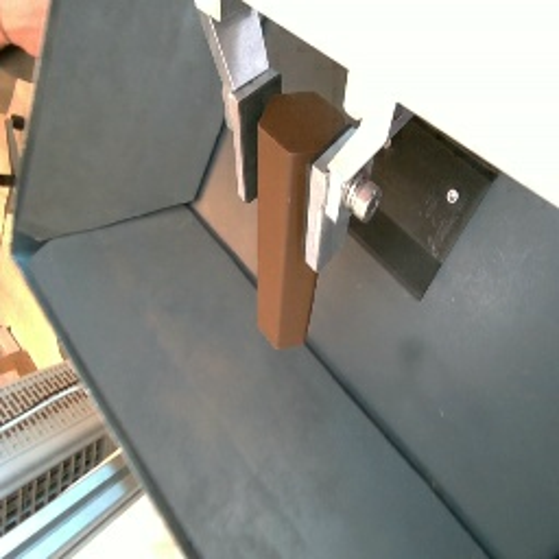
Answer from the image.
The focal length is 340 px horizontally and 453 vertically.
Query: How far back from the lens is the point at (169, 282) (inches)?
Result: 17.5 in
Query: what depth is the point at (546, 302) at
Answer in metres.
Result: 0.301 m
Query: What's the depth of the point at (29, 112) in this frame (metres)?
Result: 0.410 m
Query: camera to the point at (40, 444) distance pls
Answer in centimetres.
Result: 112.6 cm
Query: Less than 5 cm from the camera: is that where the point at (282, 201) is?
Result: nope
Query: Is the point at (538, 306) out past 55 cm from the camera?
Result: nope
